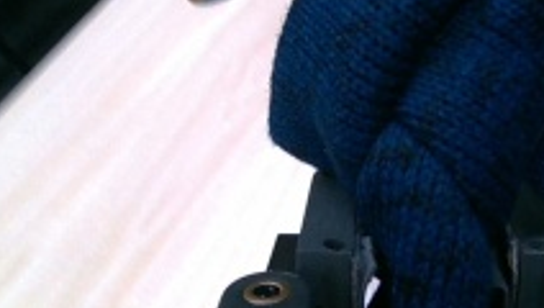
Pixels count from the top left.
**Would you say the knit at [427, 257] lies more than 10 centimetres from where the camera is?**
no

**Would you say the point at [68, 306] lies more than 60 centimetres from where the camera is?**
no

**Would you say the point at [378, 178] lies more than 11 centimetres from where the camera is?**
no

**Would you say the point at [286, 70] lies more than 13 centimetres from where the camera is?**
no

**Would you say the point at [34, 288] lies more than 20 centimetres from where the camera is?**
yes

**Would you say the point at [424, 16] lies more than 19 centimetres from where the camera is?**
no

**Need depth of the point at [62, 275] from the camera.**
Roughly 29.5 centimetres from the viewpoint.

